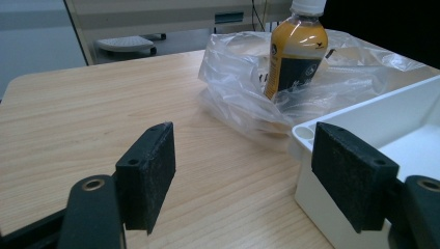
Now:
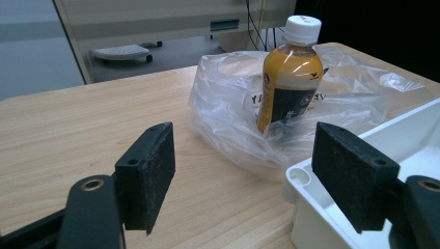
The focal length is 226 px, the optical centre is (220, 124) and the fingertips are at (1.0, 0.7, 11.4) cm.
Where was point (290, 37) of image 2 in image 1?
[297, 7]
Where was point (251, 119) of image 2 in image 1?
[258, 91]
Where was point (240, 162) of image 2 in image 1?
[247, 130]
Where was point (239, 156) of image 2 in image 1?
[246, 122]
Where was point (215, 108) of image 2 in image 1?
[225, 78]
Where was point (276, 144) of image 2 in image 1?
[283, 108]
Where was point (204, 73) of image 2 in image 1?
[214, 47]
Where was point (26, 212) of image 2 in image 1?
[47, 170]
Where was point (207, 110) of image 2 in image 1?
[217, 80]
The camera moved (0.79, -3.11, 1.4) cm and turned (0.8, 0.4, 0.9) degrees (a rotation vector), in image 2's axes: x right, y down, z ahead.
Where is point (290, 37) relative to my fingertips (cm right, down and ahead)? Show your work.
Same point in image 1: (297, 7)
Lens distortion: small
Corrected for the turn = (297, 7) rotated by (-0.8, -0.4, -0.9) degrees = (293, 10)
Shift in y = 10 - 37 = -27 px
Pixels from centre = 10 - 124 = -114 px
Depth = (focal length * move down - pixels from centre * move ahead) / shift = (226 * (-3.11) - (-114) * 1.4) / (-27) = (-702.86 - (-159.6)) / (-27) = -543.26 / (-27) = 20.1 cm
Right of the camera = (x - centre x) * depth / focal length = (290 - 220) * 20.1 / 226 = 6.2 cm
Down from the camera = (y - centre y) * depth / focal length = (37 - 124) * 20.1 / 226 = -7.7 cm
Offset = (right, down, depth) - fingertips = (6.2, -7.7, 20.1) - (1.0, 0.7, 11.4) = (5.2, -8.4, 8.7) cm
Is that point where the fingertips would close? no
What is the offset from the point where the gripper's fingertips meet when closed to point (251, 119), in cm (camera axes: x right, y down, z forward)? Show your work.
Same point in image 1: (258, 91)
Lens distortion: small
Corrected for the turn = (258, 91) rotated by (-0.8, -0.4, -0.9) degrees = (256, 94)
Shift in y = 94 - 119 = -25 px
Pixels from centre = 94 - 124 = -30 px
Depth = (focal length * move down - pixels from centre * move ahead) / shift = (226 * (-3.11) - (-30) * 1.4) / (-25) = (-702.86 - (-42)) / (-25) = -660.86 / (-25) = 26.4 cm
Right of the camera = (x - centre x) * depth / focal length = (251 - 220) * 26.4 / 226 = 3.6 cm
Down from the camera = (y - centre y) * depth / focal length = (119 - 124) * 26.4 / 226 = -0.6 cm
Offset = (right, down, depth) - fingertips = (3.6, -0.6, 26.4) - (1.0, 0.7, 11.4) = (2.6, -1.3, 15.0) cm
Is that point where the fingertips would close? no
